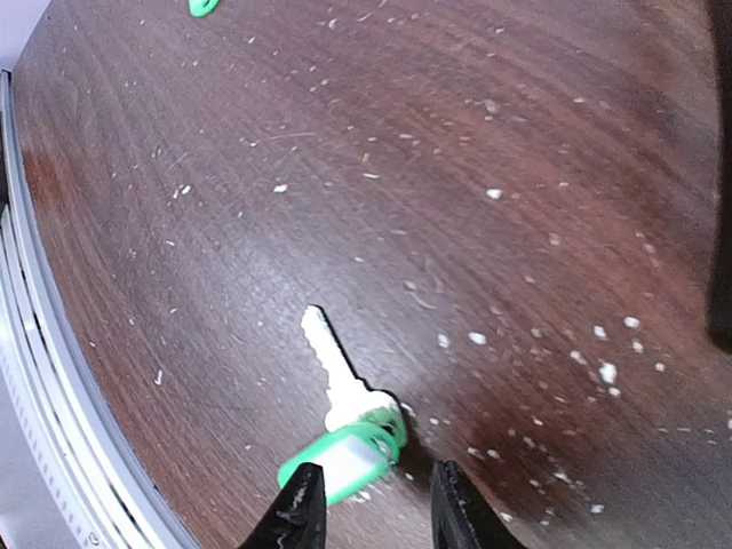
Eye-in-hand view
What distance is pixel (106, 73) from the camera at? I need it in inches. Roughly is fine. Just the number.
8

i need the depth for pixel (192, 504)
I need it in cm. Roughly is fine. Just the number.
15

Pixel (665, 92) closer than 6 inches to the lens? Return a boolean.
true

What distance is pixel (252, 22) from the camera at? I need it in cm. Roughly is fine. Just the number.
15

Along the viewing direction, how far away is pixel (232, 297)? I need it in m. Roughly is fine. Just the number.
0.14

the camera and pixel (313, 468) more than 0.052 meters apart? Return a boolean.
true

